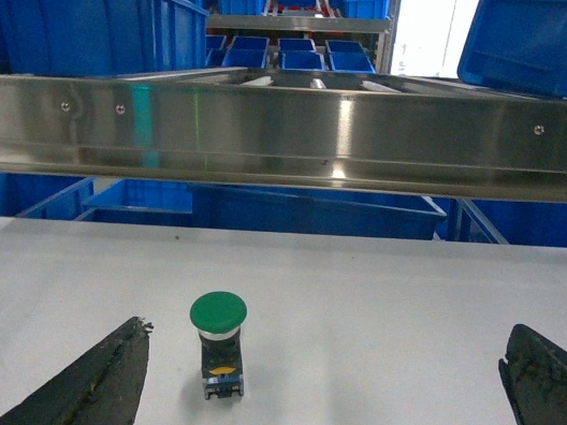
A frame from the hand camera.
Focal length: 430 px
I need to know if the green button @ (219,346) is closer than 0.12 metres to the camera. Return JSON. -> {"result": false}
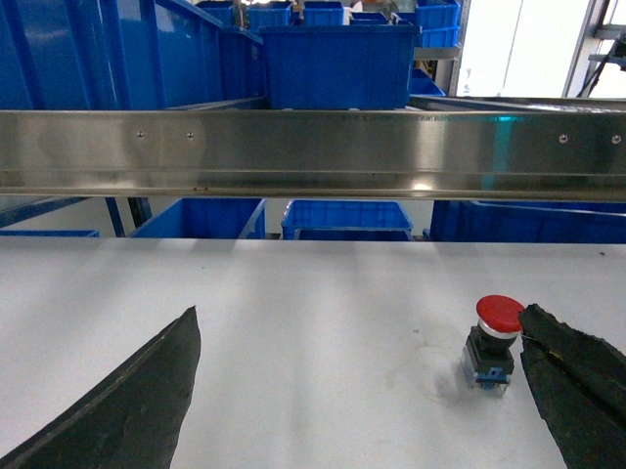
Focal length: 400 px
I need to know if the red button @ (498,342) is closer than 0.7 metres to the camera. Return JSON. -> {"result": true}
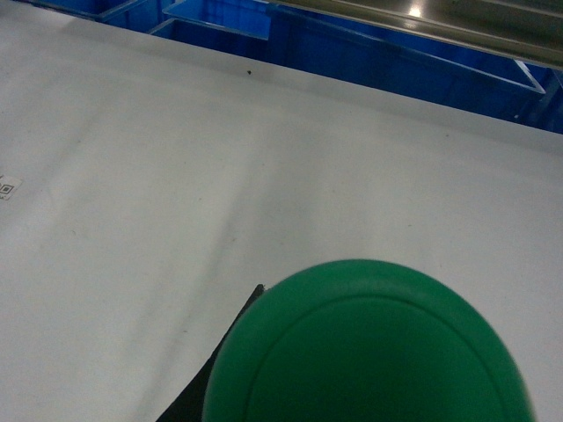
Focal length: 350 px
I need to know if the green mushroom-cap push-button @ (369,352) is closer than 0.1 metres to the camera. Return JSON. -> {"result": true}
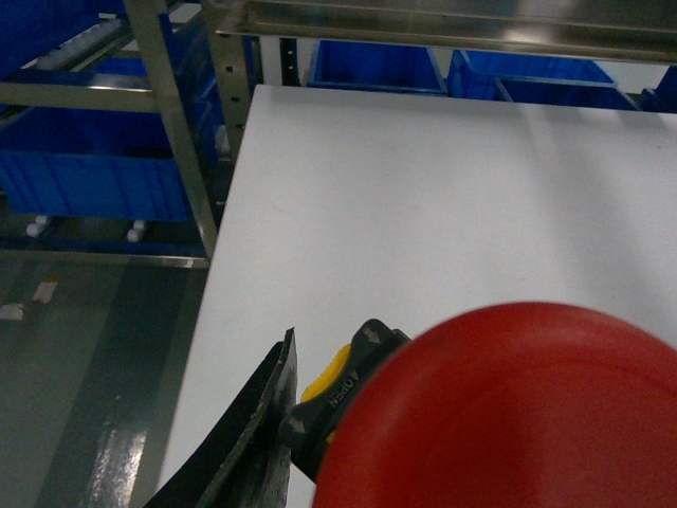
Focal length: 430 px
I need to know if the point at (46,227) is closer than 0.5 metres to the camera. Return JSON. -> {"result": false}
